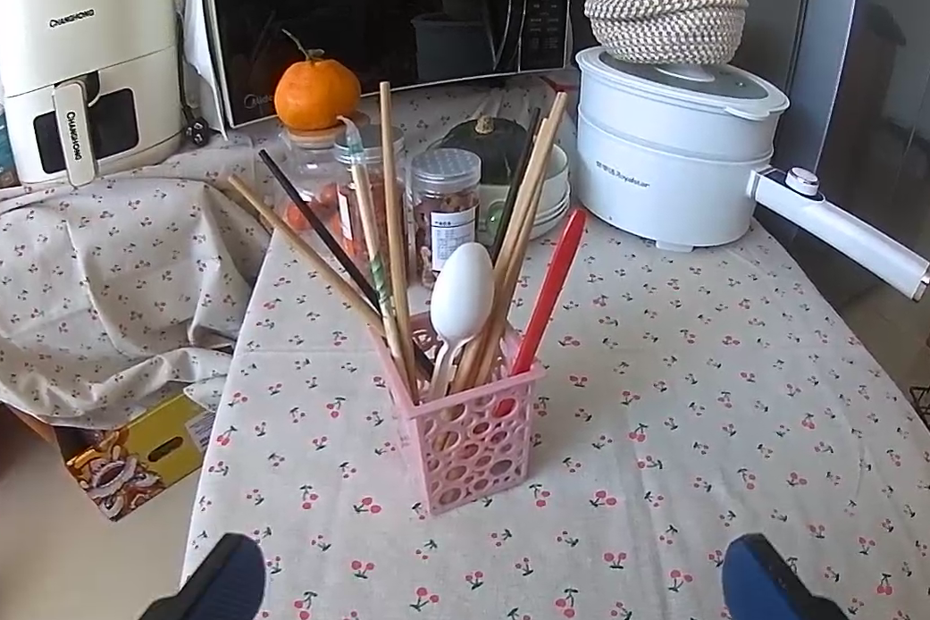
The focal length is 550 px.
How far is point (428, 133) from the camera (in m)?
0.630
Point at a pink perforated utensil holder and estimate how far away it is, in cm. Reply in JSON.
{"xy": [477, 437], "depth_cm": 28.4}
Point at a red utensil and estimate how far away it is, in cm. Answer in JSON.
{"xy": [549, 293], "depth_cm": 24.9}
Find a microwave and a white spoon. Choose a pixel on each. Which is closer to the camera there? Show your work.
Microwave: pixel (381, 0), depth ~ 47.1 cm
White spoon: pixel (459, 296), depth ~ 25.1 cm
Compare the depths: 25.1 < 47.1
Answer: white spoon
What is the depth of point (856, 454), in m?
0.346
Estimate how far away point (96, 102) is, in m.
0.403
